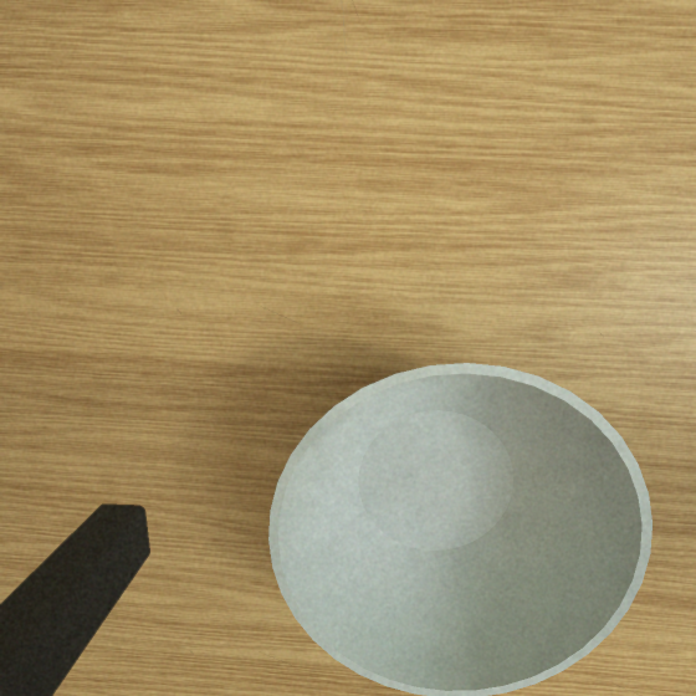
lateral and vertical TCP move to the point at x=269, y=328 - Left: 4.7 cm and up: 1.8 cm.
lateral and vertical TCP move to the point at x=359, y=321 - Left: 1.2 cm and up: 2.1 cm.
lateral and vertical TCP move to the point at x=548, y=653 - Right: 5.2 cm and down: 8.3 cm.
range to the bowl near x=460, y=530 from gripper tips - 10.8 cm.
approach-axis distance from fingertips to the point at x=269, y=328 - 9.2 cm.
